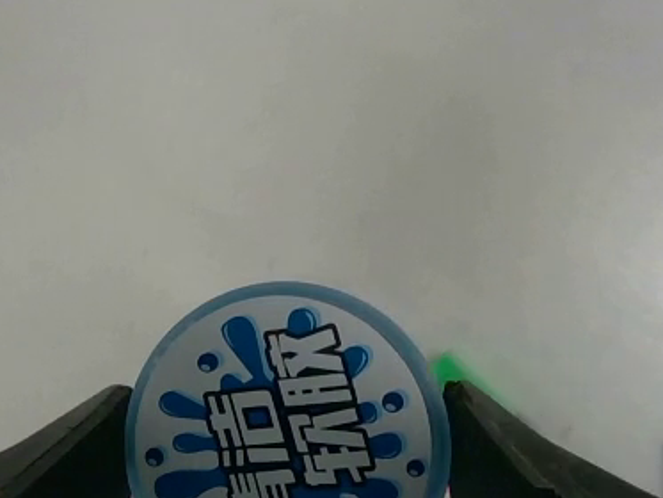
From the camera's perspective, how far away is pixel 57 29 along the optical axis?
0.32 meters

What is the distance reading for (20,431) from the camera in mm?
287

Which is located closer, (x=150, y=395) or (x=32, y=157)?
(x=150, y=395)

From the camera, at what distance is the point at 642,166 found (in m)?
0.25

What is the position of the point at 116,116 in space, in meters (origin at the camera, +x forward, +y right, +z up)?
(0.304, -0.092, 0.056)

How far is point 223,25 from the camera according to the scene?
0.30 metres

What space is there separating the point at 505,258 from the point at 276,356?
144mm

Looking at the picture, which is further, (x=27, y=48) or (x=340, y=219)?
(x=27, y=48)

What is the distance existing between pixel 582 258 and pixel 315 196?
0.10 meters

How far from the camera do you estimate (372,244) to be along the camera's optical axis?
0.27 metres

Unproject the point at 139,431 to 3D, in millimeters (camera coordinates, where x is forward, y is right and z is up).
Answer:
(131, -37, -35)

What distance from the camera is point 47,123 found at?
312 mm

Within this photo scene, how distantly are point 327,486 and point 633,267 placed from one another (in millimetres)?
159

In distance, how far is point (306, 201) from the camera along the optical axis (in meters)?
0.28

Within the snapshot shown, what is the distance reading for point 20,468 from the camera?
9.4 cm

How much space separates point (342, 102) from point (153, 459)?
0.18 meters

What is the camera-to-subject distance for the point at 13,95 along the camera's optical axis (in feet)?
1.05

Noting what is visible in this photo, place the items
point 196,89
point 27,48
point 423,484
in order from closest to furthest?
1. point 423,484
2. point 196,89
3. point 27,48

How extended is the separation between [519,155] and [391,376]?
0.504 feet

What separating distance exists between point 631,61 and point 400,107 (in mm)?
83

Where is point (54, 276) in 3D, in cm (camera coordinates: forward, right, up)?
(29.7, -11.9, -1.2)

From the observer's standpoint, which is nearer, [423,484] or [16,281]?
[423,484]

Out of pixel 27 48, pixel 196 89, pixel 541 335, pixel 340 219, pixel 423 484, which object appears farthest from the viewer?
pixel 27 48
